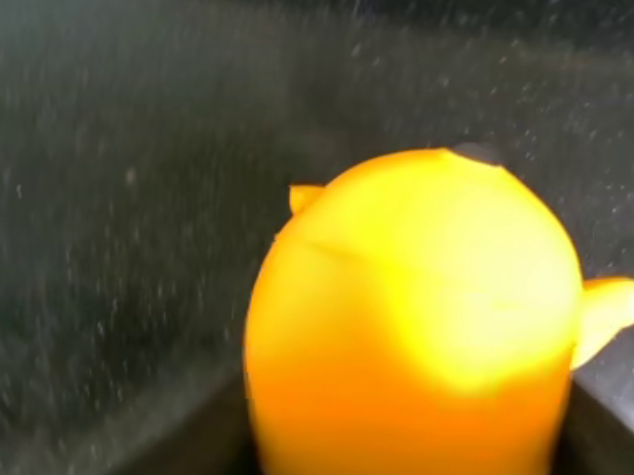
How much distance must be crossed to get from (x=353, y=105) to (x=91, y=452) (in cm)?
17.7

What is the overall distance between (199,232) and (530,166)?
13.8 centimetres

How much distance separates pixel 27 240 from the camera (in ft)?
0.82

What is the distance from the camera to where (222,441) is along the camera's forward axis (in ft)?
0.23

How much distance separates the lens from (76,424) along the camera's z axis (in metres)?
0.23

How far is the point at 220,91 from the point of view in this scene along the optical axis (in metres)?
0.24

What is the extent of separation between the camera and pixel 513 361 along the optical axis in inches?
2.71

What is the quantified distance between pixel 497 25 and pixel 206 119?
131 millimetres

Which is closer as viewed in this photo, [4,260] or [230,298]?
[230,298]

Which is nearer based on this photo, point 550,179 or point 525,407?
point 525,407

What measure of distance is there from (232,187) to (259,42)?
67 mm

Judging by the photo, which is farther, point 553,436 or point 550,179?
point 550,179

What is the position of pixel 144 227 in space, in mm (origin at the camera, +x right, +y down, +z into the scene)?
(-72, -4, 238)

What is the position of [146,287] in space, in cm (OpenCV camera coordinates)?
(-7.0, 2.1, 23.3)

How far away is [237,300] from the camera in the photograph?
0.732ft

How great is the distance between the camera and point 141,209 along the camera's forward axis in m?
0.24

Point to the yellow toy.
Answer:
[417,338]

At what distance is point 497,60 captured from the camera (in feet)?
0.70
